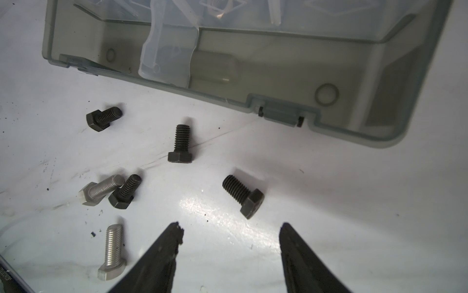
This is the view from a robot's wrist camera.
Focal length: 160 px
Switching sharp focus from the dark screw at (251,199) to the long silver hex-head screw at (112,267), should the focus distance move nearer or farther?
Answer:
farther
When painting this scene from back to front, would the dark screw at (251,199) be painted after the long silver hex-head screw at (112,267)?
Answer:
yes
Is the long silver hex-head screw at (112,267)'s center x pixel coordinate greater than the dark screw at (251,199)'s?
Answer:
no
Which side of the dark screw at (251,199), left or right in the camera view, faces away from the long silver hex-head screw at (112,267)?
Answer:
right
